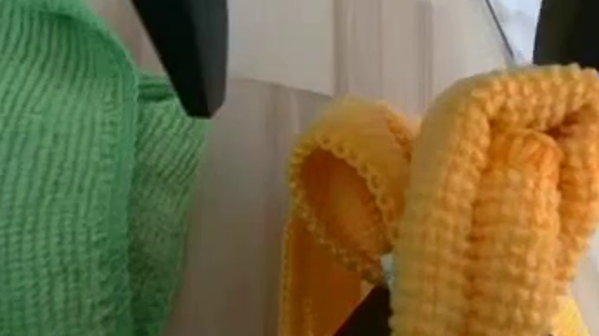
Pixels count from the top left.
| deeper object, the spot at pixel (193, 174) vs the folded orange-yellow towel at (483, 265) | The spot at pixel (193, 174). |
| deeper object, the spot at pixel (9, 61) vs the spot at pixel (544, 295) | The spot at pixel (9, 61). |
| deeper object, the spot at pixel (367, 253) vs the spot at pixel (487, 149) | The spot at pixel (367, 253). |
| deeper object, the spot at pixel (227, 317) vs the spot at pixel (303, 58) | The spot at pixel (303, 58). |
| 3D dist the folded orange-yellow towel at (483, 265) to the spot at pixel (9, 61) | 10.4 cm. |
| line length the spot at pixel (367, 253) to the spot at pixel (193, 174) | 5.4 cm. |
